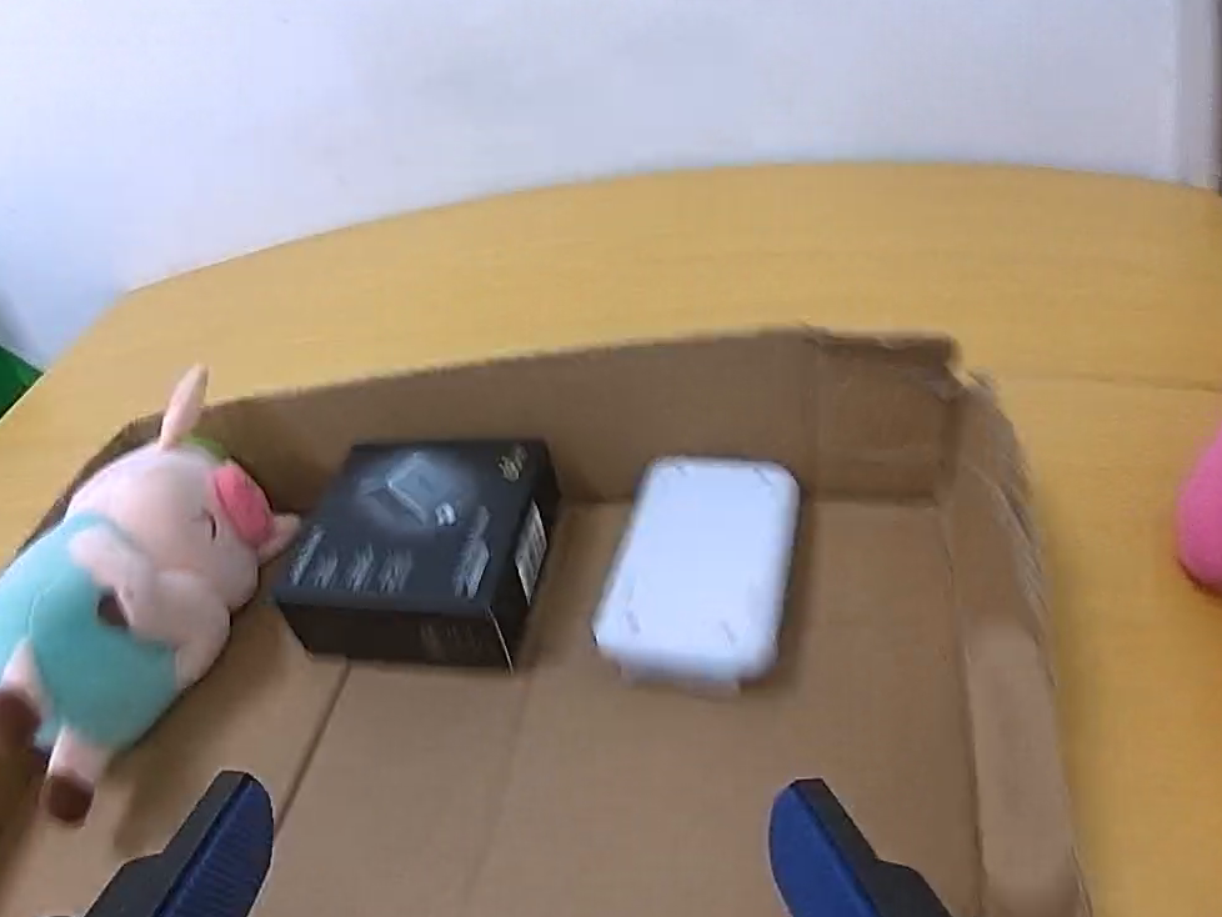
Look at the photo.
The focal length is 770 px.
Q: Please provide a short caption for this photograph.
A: Assorted items in an open cardboard box
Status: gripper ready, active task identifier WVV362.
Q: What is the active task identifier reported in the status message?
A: The active task identifier is WVV362.
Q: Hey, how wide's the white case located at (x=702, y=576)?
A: Approx. 69 millimetres.
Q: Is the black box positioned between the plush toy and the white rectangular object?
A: Yes, it is.
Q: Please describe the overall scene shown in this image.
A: An open cardboard box rests on a yellow wooden surface in front of a pale wall. Inside it are a plush pig in a turquoise outfit, a black printed box and a white rectangular object with rounded corners. Two dark gripper fingers with blue inner surfaces are visible at the bottom, and part of a pink object appears at the right edge.
